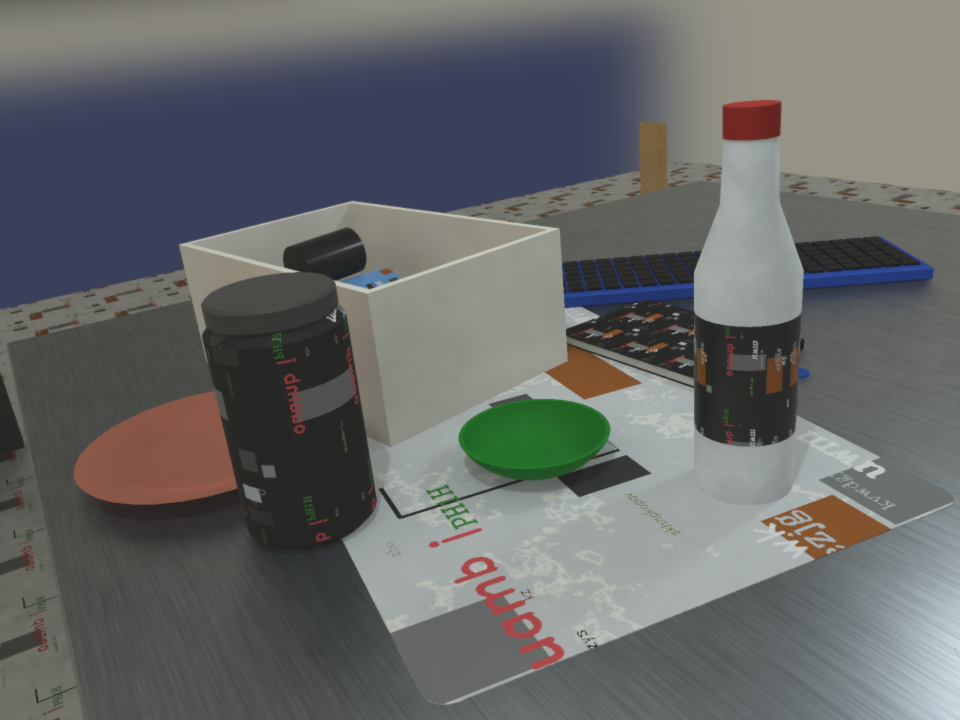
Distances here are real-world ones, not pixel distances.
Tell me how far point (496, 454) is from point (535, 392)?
0.374ft

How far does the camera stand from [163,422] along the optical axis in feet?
2.218

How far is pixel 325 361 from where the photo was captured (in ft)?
1.543

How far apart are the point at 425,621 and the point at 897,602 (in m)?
0.237

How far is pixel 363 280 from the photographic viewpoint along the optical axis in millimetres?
802

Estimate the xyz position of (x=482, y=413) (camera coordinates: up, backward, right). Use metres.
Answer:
(-0.039, -0.605, 0.002)

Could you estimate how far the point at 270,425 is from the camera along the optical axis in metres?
0.469

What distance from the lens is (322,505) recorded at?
0.493 meters

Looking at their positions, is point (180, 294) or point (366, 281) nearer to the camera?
point (366, 281)

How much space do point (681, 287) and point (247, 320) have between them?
21.05 inches

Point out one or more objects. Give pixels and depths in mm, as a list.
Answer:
- cylinder [328,254]: 775 mm
- jar [290,408]: 466 mm

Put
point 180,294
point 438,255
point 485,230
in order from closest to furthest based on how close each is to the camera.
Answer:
point 485,230, point 438,255, point 180,294

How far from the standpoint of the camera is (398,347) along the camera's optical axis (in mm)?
605

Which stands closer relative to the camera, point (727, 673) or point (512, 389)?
point (727, 673)

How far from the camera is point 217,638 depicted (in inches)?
17.25

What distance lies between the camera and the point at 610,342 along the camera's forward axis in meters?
0.749

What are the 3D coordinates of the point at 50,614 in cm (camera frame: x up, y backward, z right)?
(-58.9, -193.2, -99.5)

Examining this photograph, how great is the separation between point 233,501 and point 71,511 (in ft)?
0.379
